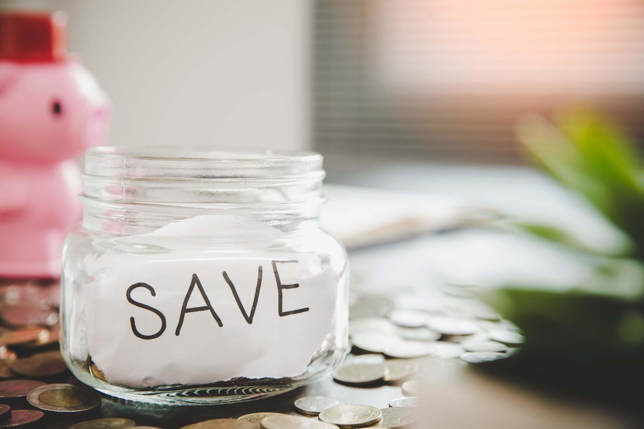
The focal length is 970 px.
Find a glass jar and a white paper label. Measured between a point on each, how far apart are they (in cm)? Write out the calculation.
Glass jar: at (201, 276), depth ≈ 29.9 cm
White paper label: at (207, 315), depth ≈ 29.8 cm
Offset across the image ≈ 1.2 cm
Depth offset = 29.9 - 29.8 = 0.1 cm
Straight-line distance = √(offset across the image² + depth offset²) = √(1.2² + 0.1²) = 1.2 cm
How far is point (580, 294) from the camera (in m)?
0.225
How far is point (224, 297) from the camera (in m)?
0.300
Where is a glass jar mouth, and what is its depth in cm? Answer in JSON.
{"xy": [203, 179], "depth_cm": 31.1}
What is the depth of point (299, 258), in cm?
31.7
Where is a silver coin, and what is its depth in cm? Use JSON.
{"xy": [64, 398], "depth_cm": 30.5}
